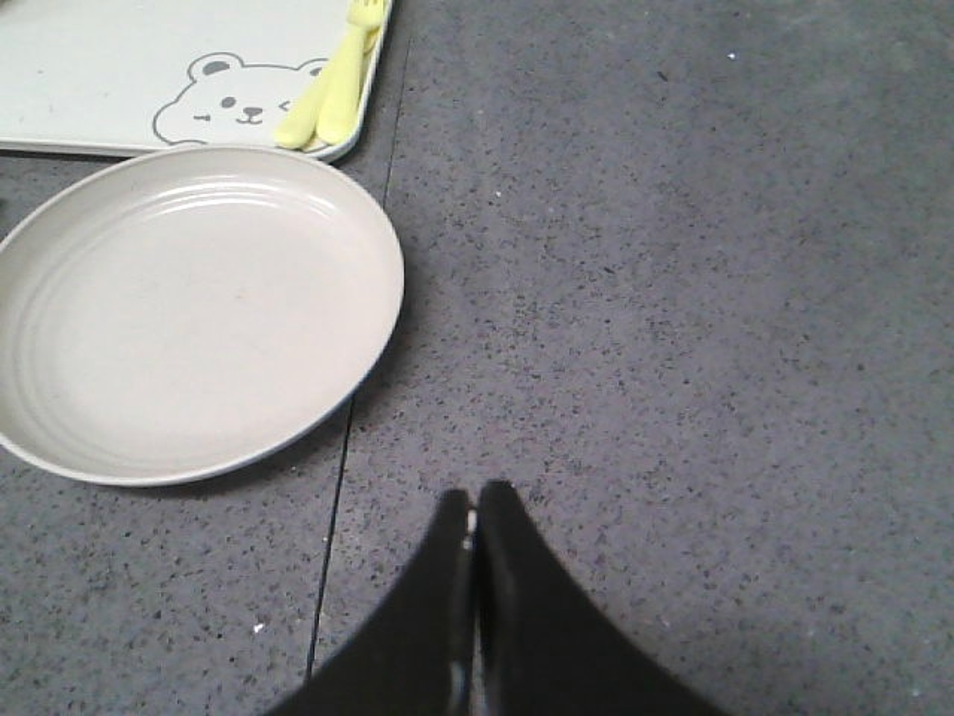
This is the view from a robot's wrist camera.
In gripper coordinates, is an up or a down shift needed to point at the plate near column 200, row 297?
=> down
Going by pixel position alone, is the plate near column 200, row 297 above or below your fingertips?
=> above
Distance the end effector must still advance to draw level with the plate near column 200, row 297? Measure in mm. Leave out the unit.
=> 252
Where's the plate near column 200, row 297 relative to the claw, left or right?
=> left
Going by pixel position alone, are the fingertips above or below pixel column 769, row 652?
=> above
